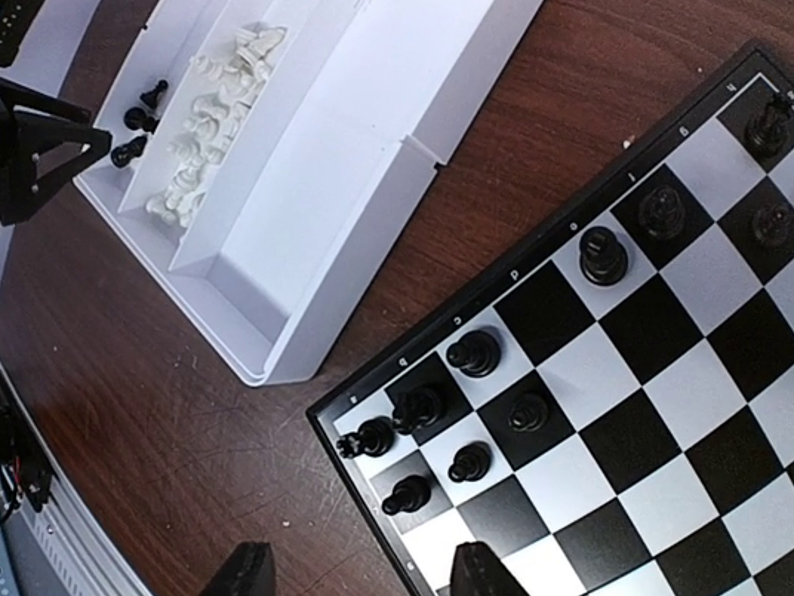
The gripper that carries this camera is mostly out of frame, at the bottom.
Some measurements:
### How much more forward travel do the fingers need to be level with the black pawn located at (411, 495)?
9.5 cm

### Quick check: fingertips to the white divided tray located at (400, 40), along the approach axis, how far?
22.8 cm

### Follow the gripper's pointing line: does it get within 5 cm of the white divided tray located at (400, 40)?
no

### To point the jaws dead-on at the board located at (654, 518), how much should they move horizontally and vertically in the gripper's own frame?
right 11.6 cm / down 5.6 cm

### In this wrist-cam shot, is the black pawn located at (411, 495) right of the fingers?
yes

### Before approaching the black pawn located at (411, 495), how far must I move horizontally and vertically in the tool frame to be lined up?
right 2.3 cm / down 7.6 cm

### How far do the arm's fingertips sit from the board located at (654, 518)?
13.8 cm

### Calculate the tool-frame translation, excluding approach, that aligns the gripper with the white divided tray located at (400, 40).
right 2.3 cm / up 11.7 cm

